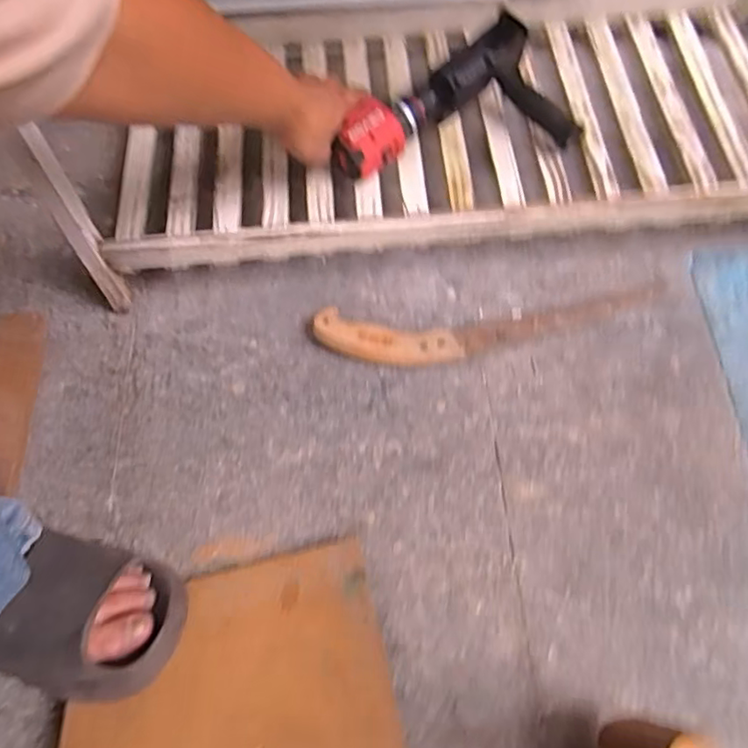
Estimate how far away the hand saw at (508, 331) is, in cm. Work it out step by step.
Endpoints: (308, 324), (657, 297)
Real span ≈ 39.2 cm
Span in the image = sqrt((657 - 308)^2 + (324 - 297)^2) = 350 px
Focal length ≈ 590 px
Distance from the camera = focal length * real span / span in the image = 590 * 39.2 / 350 = 66.1 cm
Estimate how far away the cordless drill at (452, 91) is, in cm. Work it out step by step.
Endpoints: (332, 163), (528, 38)
Real span ≈ 27.3 cm
Span in the image = sqrt((528 - 332)^2 + (163 - 38)^2) = 232 px
Distance from the camera = focal length * real span / span in the image = 590 * 27.3 / 232 = 69.4 cm
